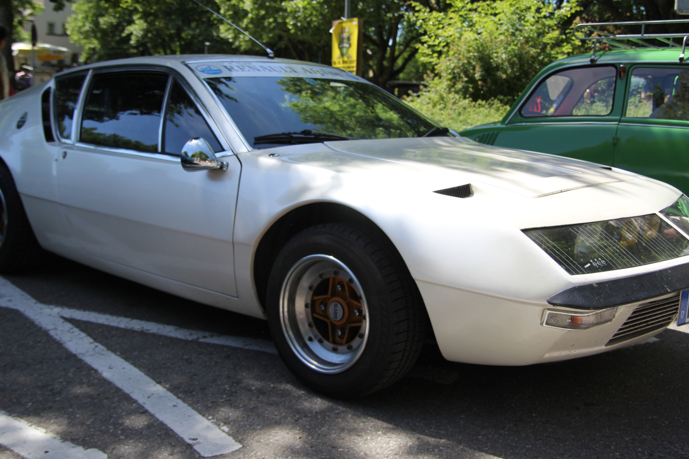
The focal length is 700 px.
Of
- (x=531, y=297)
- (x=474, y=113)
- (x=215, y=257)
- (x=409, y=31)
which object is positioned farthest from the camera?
(x=409, y=31)

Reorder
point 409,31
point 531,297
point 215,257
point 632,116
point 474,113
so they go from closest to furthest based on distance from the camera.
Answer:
point 531,297 → point 215,257 → point 632,116 → point 474,113 → point 409,31

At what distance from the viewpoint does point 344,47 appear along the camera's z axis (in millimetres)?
12327

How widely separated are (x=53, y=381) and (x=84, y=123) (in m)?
1.73

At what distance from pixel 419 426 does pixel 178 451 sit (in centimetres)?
91

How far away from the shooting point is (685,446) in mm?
2546

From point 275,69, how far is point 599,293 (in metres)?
2.28

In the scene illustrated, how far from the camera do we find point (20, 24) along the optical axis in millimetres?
20949

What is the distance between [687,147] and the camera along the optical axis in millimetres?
4958

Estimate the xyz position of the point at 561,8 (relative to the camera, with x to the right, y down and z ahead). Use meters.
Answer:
(4.63, -4.72, 14.94)

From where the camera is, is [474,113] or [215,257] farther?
[474,113]

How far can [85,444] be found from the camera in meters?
2.52

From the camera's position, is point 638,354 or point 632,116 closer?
point 638,354

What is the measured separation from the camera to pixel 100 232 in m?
3.85

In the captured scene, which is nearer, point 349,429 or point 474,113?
point 349,429

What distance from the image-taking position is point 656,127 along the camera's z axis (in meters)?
5.15

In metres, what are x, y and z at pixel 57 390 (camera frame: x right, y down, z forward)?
(-1.23, 0.69, 2.98)

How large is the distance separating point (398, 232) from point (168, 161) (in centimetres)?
144

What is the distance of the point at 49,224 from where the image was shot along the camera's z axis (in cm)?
427

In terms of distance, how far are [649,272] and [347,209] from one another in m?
1.16

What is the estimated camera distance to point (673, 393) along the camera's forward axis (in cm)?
302

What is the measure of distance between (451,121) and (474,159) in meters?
8.52

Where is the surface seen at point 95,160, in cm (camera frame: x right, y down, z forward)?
(-140, -39, 390)
